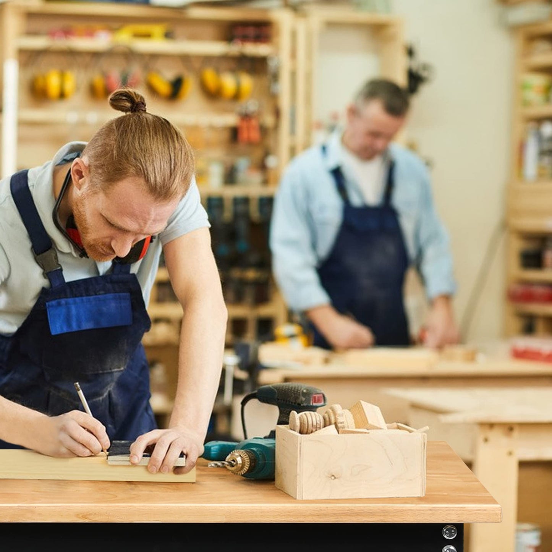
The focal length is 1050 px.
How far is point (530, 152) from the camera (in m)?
6.672
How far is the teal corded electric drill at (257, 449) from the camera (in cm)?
213.3
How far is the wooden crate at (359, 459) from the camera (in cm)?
192.9
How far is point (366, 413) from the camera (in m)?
2.072
